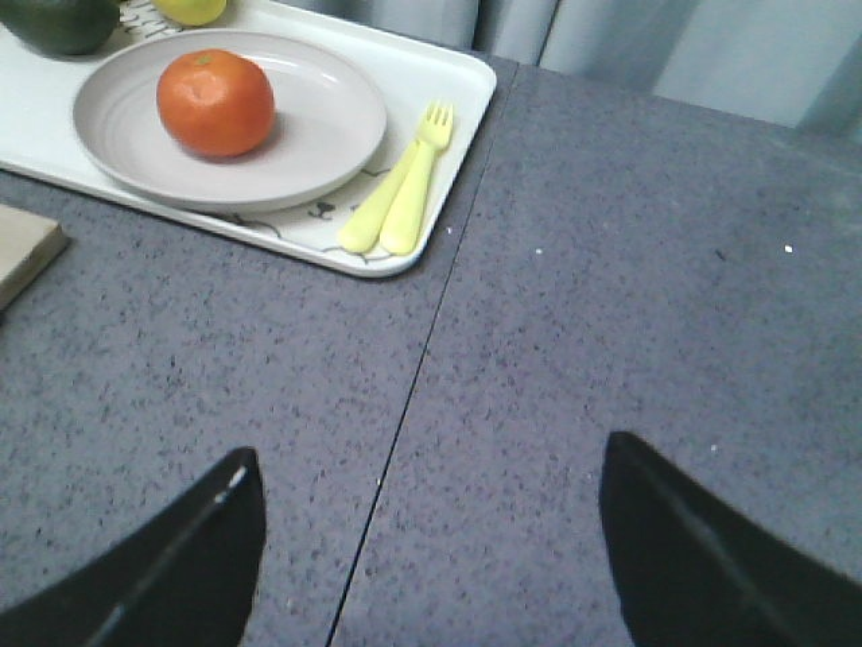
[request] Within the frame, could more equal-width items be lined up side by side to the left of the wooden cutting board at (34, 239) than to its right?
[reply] no
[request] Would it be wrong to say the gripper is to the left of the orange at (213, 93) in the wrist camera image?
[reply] yes
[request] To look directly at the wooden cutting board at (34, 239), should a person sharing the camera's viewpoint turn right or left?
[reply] left
